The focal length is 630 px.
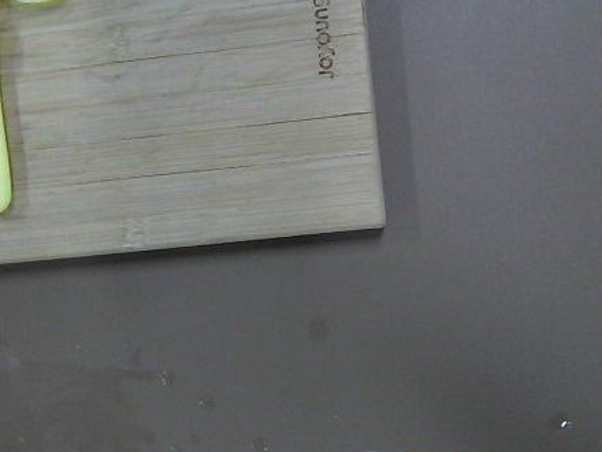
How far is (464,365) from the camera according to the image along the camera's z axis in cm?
35.3

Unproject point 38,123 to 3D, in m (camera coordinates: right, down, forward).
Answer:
(-0.153, -0.060, 0.382)

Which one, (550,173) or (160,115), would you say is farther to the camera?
(160,115)

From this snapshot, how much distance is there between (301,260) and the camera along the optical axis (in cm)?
37.0

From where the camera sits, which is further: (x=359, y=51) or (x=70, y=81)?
(x=70, y=81)

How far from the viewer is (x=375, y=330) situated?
0.36 m

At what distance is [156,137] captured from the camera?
1.210 ft

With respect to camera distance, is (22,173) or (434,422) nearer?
(434,422)

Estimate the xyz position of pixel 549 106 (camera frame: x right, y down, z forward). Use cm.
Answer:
(13.9, -6.7, 34.2)

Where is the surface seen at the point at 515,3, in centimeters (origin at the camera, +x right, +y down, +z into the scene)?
(12.1, -12.6, 34.5)

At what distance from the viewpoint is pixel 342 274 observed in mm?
365

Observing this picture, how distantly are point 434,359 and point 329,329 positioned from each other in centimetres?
6.2

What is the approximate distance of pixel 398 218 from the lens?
35.9 centimetres

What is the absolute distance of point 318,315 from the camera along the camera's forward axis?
36.9 centimetres

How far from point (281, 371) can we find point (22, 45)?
0.803 feet

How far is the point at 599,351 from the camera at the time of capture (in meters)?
0.34

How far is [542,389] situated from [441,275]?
0.08 m

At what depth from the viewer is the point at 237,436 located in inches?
14.91

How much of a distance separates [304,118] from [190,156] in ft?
0.23

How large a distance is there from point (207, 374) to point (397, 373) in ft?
0.37

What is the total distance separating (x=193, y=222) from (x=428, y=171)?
5.39 inches
